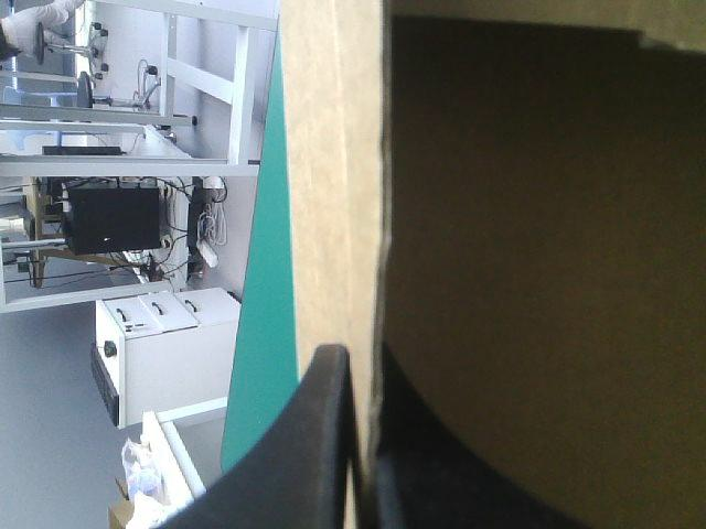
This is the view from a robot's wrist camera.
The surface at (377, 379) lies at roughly 9.5cm from the camera.
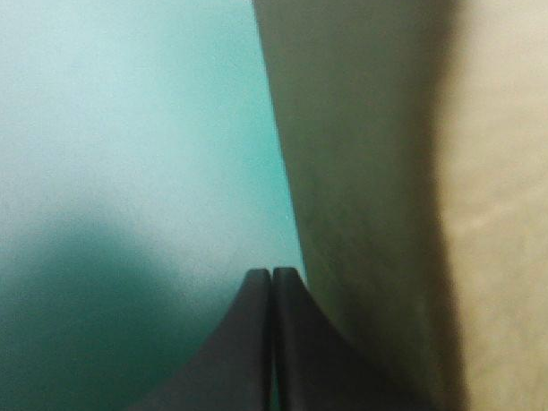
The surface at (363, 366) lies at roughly 7.4cm from the camera.
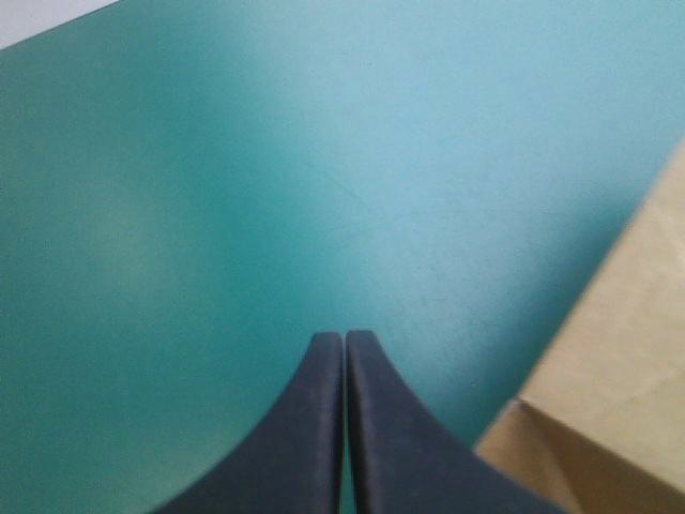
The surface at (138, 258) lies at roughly 42.4cm from the camera.
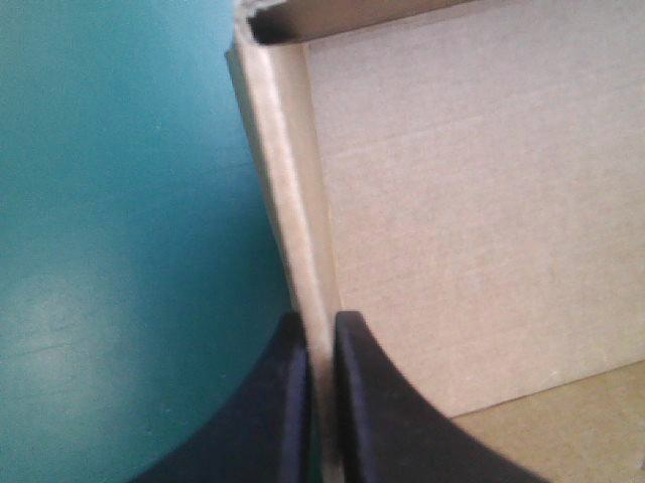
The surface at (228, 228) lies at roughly 26.2cm from the camera.
